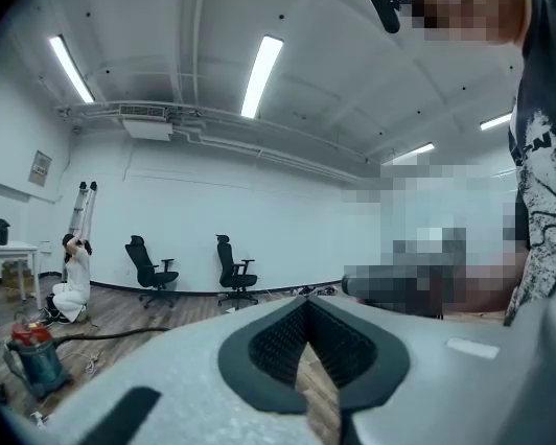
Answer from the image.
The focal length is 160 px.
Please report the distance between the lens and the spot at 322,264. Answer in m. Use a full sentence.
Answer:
From the lens, the spot at 322,264 is about 3.56 metres away.
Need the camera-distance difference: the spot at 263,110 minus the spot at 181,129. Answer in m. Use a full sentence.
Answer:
The distance from the camera to the spot at 263,110 minus the distance to the spot at 181,129 comes out to 0.57 metres.
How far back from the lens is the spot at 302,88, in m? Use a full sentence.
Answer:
The depth of the spot at 302,88 is 2.26 metres.
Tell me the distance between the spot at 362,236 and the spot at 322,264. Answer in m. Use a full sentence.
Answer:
Measured in 3D, the distance from the spot at 362,236 to the spot at 322,264 is 1.55 metres.
